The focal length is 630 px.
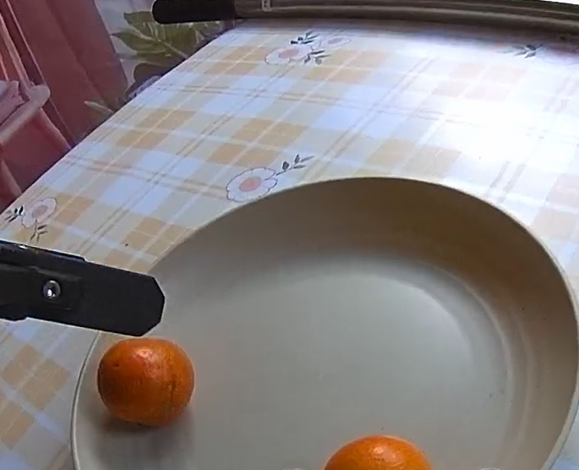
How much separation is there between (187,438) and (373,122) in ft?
0.738

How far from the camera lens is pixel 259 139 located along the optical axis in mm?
403

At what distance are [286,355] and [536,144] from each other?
179mm

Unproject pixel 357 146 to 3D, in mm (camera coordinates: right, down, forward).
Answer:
(38, -52, 365)

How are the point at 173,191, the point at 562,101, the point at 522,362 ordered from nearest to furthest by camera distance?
the point at 522,362 → the point at 562,101 → the point at 173,191

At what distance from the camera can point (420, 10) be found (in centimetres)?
47.8

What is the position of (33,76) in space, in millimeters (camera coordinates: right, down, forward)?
(-347, -220, 786)

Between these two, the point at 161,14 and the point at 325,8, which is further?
the point at 161,14

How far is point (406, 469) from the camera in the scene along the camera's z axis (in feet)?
0.554

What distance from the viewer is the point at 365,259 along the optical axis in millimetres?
283

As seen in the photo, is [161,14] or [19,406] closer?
[19,406]

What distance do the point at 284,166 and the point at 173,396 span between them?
0.176 metres

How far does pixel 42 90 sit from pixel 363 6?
0.491 metres

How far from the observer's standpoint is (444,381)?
0.737 ft

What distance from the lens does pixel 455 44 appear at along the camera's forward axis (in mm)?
439

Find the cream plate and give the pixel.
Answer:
[458, 246]

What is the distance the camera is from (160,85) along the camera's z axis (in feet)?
1.738

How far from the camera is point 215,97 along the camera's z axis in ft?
1.547
